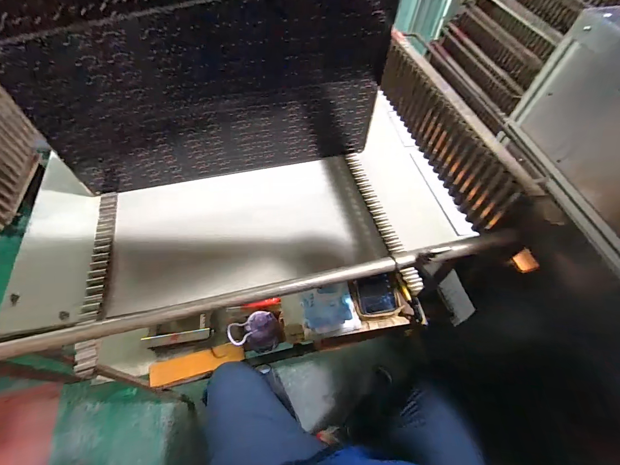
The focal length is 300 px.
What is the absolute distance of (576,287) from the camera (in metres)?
0.51

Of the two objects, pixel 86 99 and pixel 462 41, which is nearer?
pixel 86 99

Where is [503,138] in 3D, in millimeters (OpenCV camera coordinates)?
(374, -181, 589)

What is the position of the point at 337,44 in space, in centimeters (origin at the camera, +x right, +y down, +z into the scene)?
(3.9, -27.4, 44.3)

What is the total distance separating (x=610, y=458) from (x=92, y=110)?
0.97 m

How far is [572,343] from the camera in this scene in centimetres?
52.8

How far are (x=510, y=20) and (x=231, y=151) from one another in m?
0.75

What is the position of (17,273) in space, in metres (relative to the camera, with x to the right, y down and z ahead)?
(-0.450, 0.063, 0.469)

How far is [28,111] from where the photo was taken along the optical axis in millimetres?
401

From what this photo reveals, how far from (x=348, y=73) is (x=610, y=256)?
1.527 ft

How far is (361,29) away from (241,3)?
0.17 metres

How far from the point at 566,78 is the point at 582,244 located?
0.835 feet

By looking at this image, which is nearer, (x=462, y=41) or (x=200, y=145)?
(x=200, y=145)

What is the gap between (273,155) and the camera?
0.58 metres

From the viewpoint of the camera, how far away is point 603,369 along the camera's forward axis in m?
0.48

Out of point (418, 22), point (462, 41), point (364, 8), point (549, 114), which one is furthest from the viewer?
point (418, 22)

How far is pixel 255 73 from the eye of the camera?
44.3 centimetres

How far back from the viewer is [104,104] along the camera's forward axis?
0.43 meters

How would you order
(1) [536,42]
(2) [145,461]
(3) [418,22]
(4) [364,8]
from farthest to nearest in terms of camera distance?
(3) [418,22], (2) [145,461], (1) [536,42], (4) [364,8]

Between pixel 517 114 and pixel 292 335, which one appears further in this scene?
pixel 292 335

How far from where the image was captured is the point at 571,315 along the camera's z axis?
0.52 m

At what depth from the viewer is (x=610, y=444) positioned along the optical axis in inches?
19.43

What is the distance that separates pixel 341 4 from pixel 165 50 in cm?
23.5
